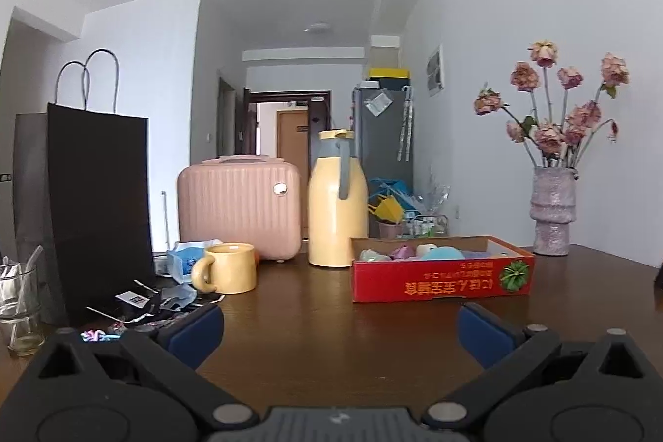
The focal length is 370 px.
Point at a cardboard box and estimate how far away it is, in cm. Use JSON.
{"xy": [504, 274], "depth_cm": 57.8}
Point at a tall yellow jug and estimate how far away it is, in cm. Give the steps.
Position in the image: (337, 183)
Opposite edges: (308, 198), (367, 198)
Size in pixels = 367 - 308 = 59 px
True size ≈ 13.1 cm
Distance = focal length · true size / size in pixels = 370 · 13.1 / 59 = 82.2 cm
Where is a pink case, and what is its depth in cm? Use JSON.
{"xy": [230, 198], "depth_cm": 81.6}
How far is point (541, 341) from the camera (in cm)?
8.3
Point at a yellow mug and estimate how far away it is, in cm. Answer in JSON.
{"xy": [227, 267], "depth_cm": 61.6}
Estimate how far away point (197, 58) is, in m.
2.840
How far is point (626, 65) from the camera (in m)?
0.721
